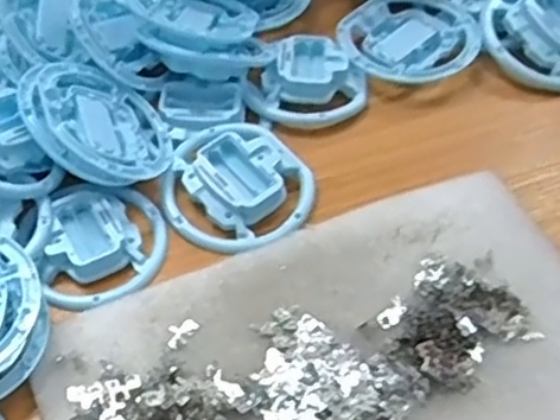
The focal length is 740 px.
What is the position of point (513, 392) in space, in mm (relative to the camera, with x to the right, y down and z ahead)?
(129, 103, 436)

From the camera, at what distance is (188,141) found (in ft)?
1.758

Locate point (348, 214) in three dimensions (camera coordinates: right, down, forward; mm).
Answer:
(44, 4, 514)

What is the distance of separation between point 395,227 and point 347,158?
71 millimetres

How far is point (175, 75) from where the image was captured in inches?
22.44

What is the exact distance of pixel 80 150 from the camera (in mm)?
474

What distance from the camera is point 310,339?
0.446 m

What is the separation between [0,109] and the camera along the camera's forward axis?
0.490 meters

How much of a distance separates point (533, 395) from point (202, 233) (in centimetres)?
22.3

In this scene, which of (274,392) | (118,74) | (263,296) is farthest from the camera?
(118,74)

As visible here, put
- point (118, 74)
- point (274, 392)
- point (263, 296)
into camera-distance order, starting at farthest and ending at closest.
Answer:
point (118, 74), point (263, 296), point (274, 392)

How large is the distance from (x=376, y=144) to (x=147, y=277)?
201 millimetres

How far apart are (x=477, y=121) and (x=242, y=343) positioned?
0.851ft

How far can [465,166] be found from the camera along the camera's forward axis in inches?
22.07

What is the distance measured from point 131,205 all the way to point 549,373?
28.2 cm

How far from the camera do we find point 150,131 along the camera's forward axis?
54.6cm

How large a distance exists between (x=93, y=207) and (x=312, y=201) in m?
0.149

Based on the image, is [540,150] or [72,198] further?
[540,150]

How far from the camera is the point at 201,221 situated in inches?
20.06

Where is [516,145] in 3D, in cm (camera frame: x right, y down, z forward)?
(16.5, -4.4, 57.3)

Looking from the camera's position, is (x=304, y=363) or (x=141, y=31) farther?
(x=141, y=31)

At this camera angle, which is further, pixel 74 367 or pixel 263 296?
pixel 263 296

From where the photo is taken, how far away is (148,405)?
405mm
